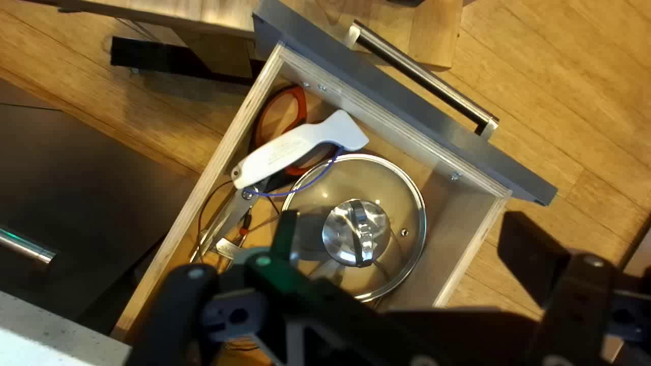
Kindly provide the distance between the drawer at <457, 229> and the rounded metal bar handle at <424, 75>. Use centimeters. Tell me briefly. About 17.0 cm, straight-line.
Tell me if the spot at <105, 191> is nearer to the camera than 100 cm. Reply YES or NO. YES
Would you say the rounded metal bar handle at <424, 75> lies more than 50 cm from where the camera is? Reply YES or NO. NO
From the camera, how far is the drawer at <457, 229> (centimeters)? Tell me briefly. I'd estimate 40.7 cm.
